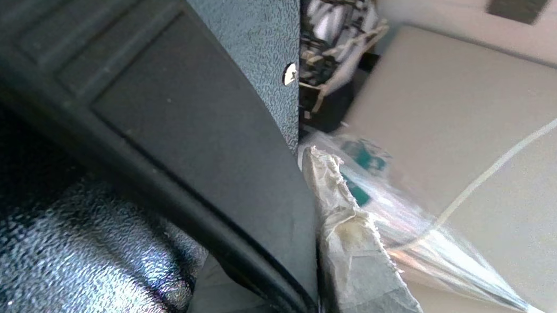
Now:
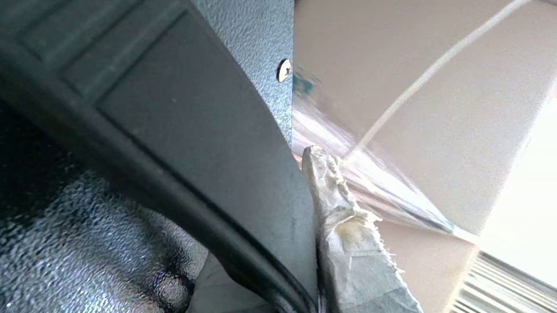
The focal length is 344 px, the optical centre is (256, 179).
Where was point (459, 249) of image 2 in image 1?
out of view
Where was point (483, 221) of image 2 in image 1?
out of view
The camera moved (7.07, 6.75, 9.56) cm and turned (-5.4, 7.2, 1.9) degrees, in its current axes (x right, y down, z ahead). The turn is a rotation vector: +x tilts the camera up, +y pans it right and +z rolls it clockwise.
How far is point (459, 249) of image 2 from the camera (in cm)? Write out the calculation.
Same point in image 1: out of view, so can't triangulate
Estimated depth ≈ 58.8 cm
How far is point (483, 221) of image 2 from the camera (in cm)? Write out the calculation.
Same point in image 1: out of view, so can't triangulate
Estimated depth ≈ 58.3 cm
